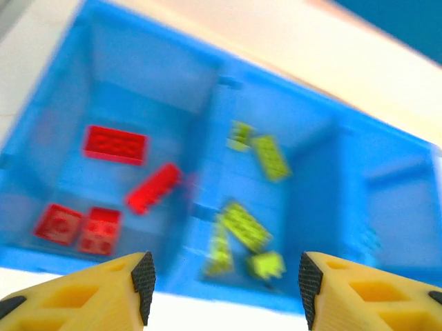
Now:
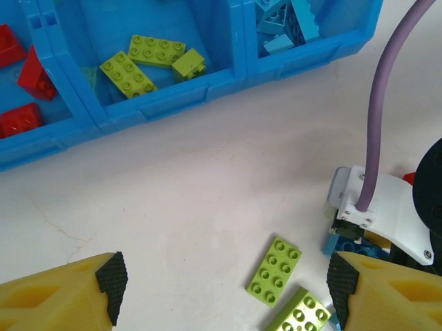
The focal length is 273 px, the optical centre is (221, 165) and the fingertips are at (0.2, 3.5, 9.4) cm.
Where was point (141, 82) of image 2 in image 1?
[221, 253]
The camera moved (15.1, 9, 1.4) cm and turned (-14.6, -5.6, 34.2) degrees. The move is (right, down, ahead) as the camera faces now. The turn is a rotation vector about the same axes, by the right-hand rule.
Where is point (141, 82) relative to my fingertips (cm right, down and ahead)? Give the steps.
Same point in image 1: (221, 253)
Lens distortion: small
Corrected for the turn = (221, 253) rotated by (14.6, 5.6, -34.2) degrees = (274, 163)
Parallax in x = 274 − 141 = 133 px
Pixels from centre = 274 − 221 = 53 px
Depth = (focal length × move right − pixels from centre × move ahead) ÷ parallax = (273 × 15.1 − 53 × 1.4) ÷ 133 = (4122.3 − 74.2) ÷ 133 = 4048.1 ÷ 133 = 30.4 cm
Right of the camera = (x − centre x) × depth ÷ focal length = (141 − 221) × 30.4 ÷ 273 = -8.9 cm
Down from the camera = (y − centre y) × depth ÷ focal length = (82 − 165) × 30.4 ÷ 273 = -9.2 cm
Offset = (right, down, depth) − fingertips = (-8.9, -9.2, 30.4) − (0.2, 3.5, 9.4) = (-9.1, -12.7, 21.0) cm
If I closed now, would that point be between the fingertips? no
